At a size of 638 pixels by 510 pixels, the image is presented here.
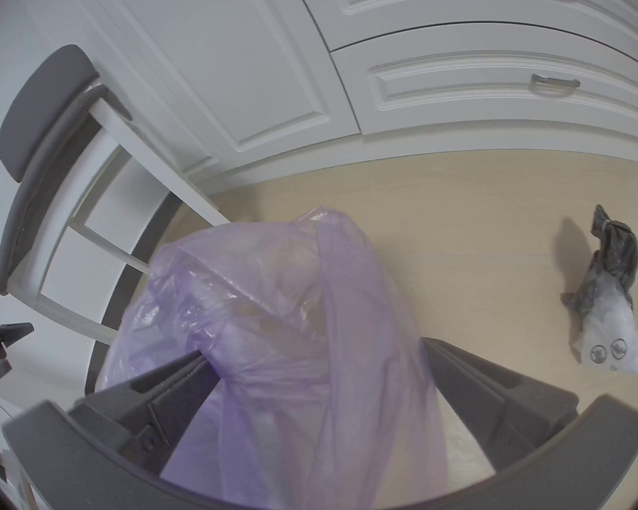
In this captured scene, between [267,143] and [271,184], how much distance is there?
0.480 ft

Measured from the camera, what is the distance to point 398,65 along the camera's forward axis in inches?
9.52

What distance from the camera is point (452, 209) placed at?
313 millimetres

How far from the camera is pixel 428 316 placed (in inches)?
10.17

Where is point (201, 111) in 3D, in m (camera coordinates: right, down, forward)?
(-0.309, -0.367, 0.404)

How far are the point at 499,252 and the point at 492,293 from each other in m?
0.068

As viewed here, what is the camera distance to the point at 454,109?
0.909 feet

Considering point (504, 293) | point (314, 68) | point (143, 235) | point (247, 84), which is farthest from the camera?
point (143, 235)

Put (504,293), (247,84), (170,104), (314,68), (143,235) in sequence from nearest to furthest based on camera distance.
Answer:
(504,293) < (314,68) < (247,84) < (170,104) < (143,235)

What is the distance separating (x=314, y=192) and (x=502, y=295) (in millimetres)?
438

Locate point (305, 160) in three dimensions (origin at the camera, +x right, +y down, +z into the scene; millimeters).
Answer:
(-36, -253, 510)

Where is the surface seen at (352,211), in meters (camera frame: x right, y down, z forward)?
(0.071, -0.090, 0.409)

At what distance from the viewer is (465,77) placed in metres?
0.218

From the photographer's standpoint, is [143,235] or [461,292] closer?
[461,292]

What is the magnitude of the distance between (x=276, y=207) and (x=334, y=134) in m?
0.241

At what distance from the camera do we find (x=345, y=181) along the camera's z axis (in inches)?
18.30

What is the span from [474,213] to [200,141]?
0.721 m

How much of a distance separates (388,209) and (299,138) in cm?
27.3

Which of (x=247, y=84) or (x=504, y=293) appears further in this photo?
(x=247, y=84)

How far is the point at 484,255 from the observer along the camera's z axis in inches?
10.02

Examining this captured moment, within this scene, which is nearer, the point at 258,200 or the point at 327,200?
the point at 327,200

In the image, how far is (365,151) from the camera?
43.8 centimetres

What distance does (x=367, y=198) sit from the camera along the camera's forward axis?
0.410 m
